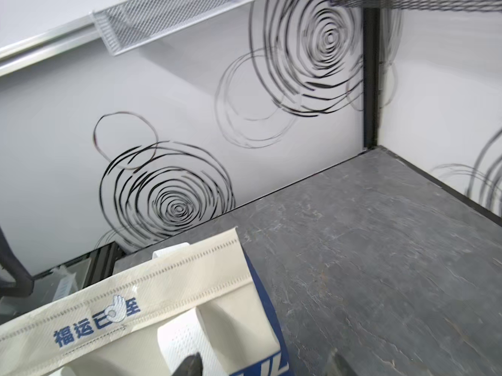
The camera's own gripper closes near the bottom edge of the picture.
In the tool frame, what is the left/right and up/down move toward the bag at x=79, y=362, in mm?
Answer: left by 116, then down by 55
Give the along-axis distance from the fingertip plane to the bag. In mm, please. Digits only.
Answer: 41
